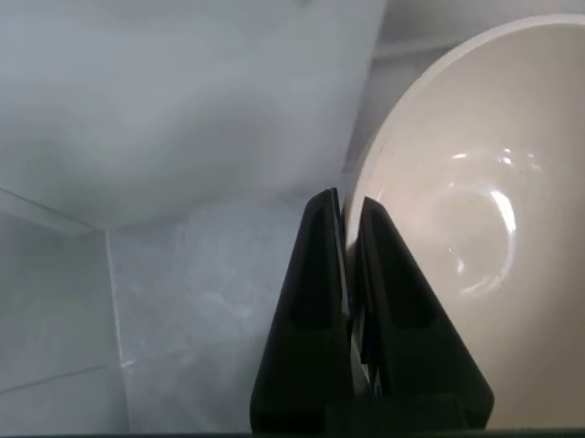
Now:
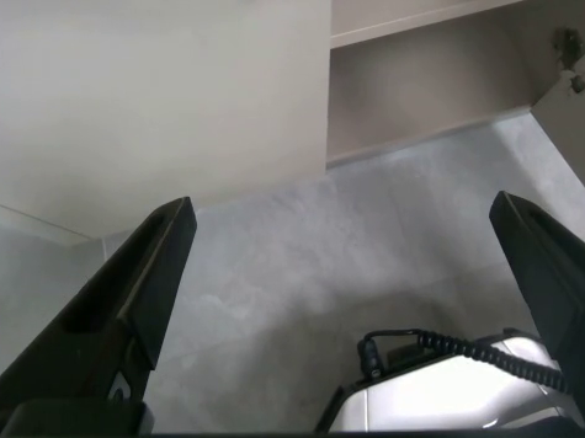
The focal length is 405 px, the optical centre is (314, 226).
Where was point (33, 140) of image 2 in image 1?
[55, 132]
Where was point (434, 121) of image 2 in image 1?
hidden
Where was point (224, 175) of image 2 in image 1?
[239, 174]
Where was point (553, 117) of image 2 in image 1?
hidden
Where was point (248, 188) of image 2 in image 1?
[260, 188]
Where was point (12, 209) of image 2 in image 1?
[22, 198]
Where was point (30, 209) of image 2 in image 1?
[39, 198]
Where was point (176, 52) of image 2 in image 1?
[215, 53]
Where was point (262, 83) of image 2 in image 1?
[295, 88]
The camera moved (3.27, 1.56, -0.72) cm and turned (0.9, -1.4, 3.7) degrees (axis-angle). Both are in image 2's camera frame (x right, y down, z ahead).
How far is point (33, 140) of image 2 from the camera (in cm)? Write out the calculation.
Match in image 1: (55, 132)
Lens distortion: small
Corrected for the turn = (55, 132) rotated by (-0.9, 1.4, -3.7) degrees = (64, 156)
Shift in x = 64 − 33 = 31 px
Pixels from centre = 64 − 314 = -250 px
Depth = (focal length × move right − pixels from centre × move ahead) ÷ shift = (405 × 3.27 − (-250) × (-0.72)) ÷ 31 = (1324.35 − 180) ÷ 31 = 1144.35 ÷ 31 = 36.9 cm
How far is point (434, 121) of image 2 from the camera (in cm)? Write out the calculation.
Match in image 1: hidden, so can't triangulate
Depth ≈ 65.2 cm
